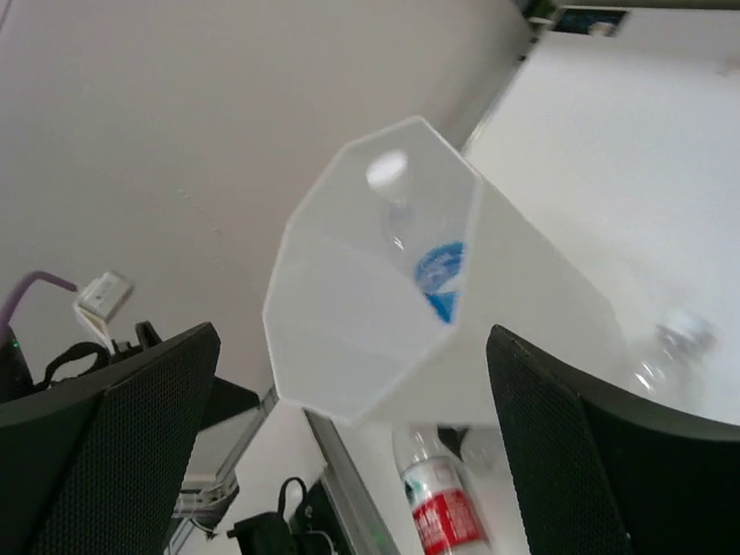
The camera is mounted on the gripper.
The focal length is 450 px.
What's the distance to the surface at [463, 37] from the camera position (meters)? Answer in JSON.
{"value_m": 0.670}
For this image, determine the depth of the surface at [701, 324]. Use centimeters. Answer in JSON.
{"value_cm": 39.7}
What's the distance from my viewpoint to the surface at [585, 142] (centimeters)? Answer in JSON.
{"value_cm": 54.2}
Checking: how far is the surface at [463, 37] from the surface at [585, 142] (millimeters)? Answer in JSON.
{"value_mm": 265}
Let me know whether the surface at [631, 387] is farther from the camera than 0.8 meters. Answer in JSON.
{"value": false}
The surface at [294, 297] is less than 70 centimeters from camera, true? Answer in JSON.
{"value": true}
